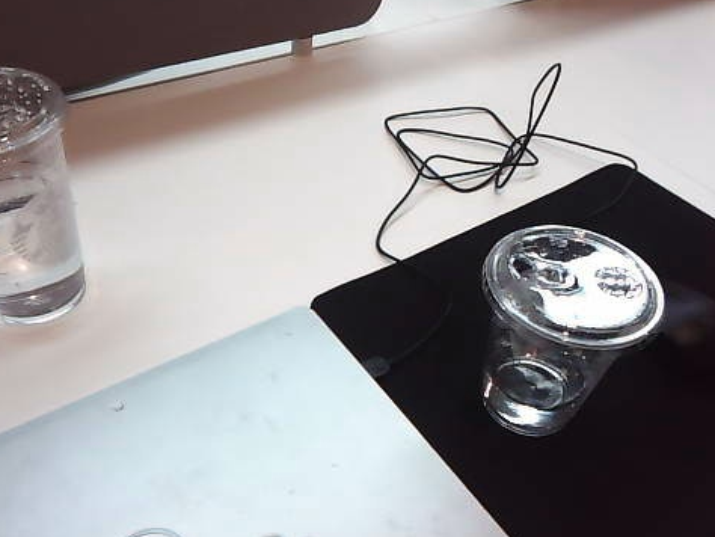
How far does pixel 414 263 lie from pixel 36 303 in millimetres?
270

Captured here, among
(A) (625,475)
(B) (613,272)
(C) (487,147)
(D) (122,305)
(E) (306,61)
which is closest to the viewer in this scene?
(B) (613,272)

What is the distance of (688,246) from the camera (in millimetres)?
577

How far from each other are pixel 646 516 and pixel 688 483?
0.040 m

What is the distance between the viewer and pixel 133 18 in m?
0.642

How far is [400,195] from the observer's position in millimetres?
605

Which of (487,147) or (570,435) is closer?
(570,435)

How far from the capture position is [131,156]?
0.617 meters

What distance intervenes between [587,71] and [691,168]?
200 mm

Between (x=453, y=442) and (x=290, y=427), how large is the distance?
0.331 ft

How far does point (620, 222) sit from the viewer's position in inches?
23.42

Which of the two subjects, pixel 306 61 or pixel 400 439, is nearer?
pixel 400 439

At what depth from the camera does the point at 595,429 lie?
0.431 meters

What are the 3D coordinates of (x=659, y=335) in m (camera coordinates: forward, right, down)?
(0.473, 0.209, 0.046)

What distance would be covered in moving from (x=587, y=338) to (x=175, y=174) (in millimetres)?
394

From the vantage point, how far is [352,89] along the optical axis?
0.738m

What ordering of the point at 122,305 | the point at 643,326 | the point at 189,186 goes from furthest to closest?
the point at 189,186, the point at 122,305, the point at 643,326

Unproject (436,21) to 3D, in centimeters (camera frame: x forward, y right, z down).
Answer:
(88.3, 10.0, -31.3)

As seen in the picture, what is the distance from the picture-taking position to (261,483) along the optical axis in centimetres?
36.7

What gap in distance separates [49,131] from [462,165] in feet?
1.240

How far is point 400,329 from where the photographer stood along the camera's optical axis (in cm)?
48.0

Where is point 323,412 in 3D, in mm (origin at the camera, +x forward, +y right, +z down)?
(405, -20, 86)

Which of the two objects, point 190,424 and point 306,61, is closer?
point 190,424
